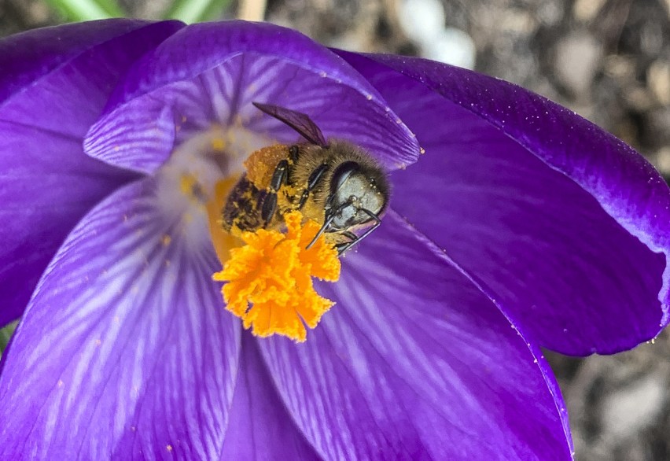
**What's the distance from my viewpoint to the spot at (582, 170)?
[A] 3.8 cm
[B] 7.9 cm**
[B] 7.9 cm

**What depth does the camera see the crocus petal @ (229, 94) at?
[A] 19.3 cm
[B] 9.1 cm
[C] 4.2 cm
[D] 41.3 cm**
[B] 9.1 cm

**What is the depth value of the flower center?
[A] 9.0 cm
[B] 4.8 cm**
[A] 9.0 cm

**What's the distance to the honey bee from the camera position?
[A] 50.6 cm
[B] 15.3 cm
[C] 27.9 cm
[D] 8.4 cm**
[D] 8.4 cm

**Measure how far the crocus petal @ (229, 94) and the spot at (198, 160) are from each other.**
0.9 cm

**How far does the spot at (413, 187) lie from the point of view of this shot?
[A] 4.7 cm
[B] 9.5 cm**
[B] 9.5 cm

**Distance between the honey bee @ (310, 186) and the flower center @ (279, 278) please**
0.8 cm

**How far away from the viewer does the spot at (198, 160) sit?
[A] 9.8 cm
[B] 19.1 cm**
[A] 9.8 cm

